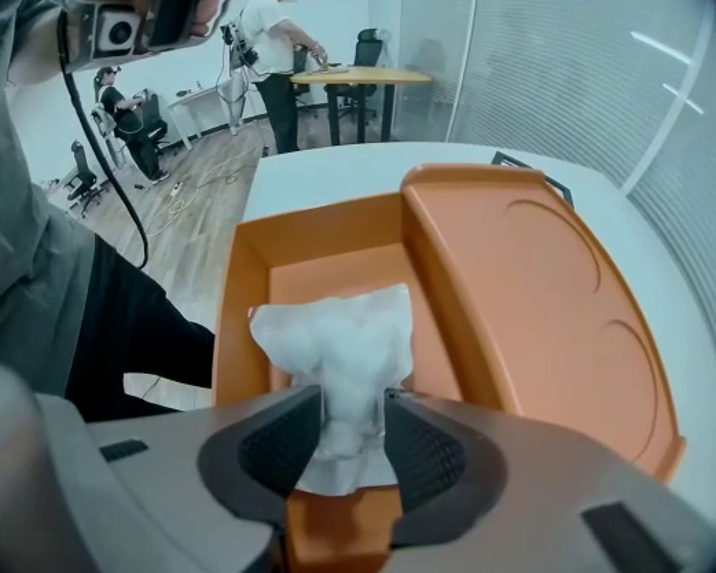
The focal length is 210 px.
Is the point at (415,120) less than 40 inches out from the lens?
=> No
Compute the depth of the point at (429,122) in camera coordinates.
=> 52.9 inches
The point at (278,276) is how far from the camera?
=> 6.9 inches
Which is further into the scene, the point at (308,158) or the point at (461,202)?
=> The point at (308,158)
